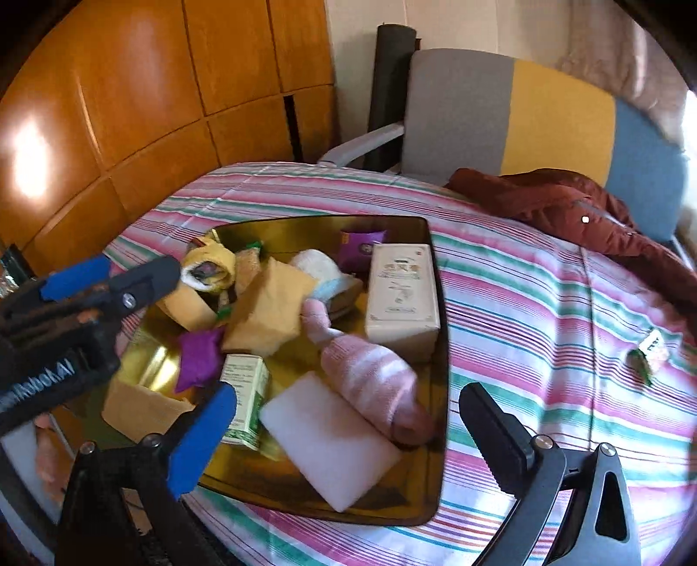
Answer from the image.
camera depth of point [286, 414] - 7.0 inches
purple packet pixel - [198, 356]
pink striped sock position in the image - [370, 369]
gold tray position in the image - [441, 305]
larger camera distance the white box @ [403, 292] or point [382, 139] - Point [382, 139]
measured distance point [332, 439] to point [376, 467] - 1.4 inches
